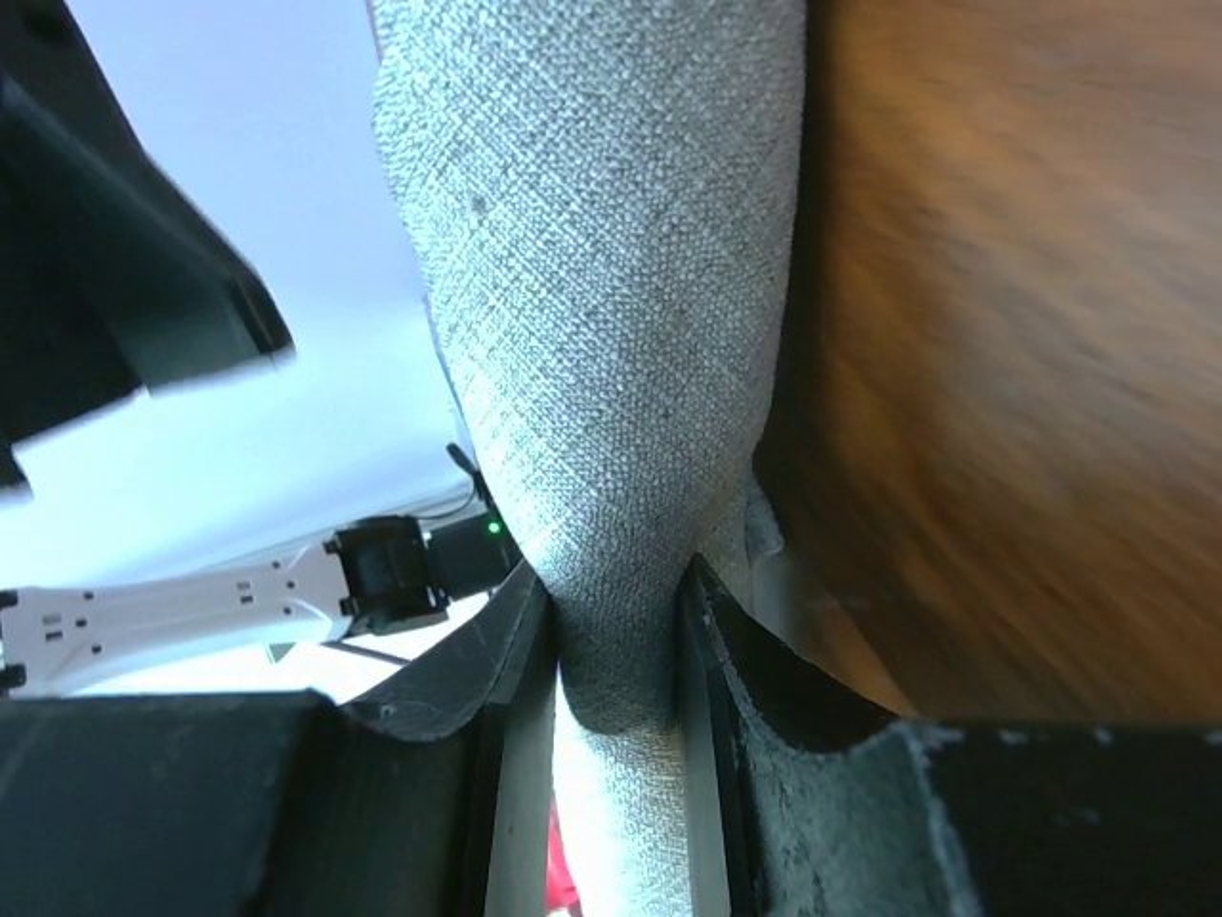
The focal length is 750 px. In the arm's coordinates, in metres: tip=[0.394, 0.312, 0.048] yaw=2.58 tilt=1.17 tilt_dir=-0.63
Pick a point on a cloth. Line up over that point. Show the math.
Cloth: pixel (592, 153)
Spot straight below the gripper: (762, 512)
Error right in the image ≈ 0.000 m
Error up in the image ≈ 0.083 m
Image right, in the arm's axes = (cos(yaw), sin(yaw)) = (cos(2.58), sin(2.58)) = (-0.846, 0.533)
Image up, in the arm's axes = (-sin(yaw), cos(yaw)) = (-0.533, -0.846)
Move = error right × image right + error up × image up = 0.000 × (-0.846, 0.533) + 0.083 × (-0.533, -0.846) = (-0.044, -0.070) m
Goal = tip + move = (0.394, 0.312) + (-0.044, -0.070) = (0.350, 0.242) m
Distance to move = √((-0.044)² + (-0.070)²) = 0.083 m
Lined up before moving (within 0.02 m)? 0.083 ≥ 0.02, so no
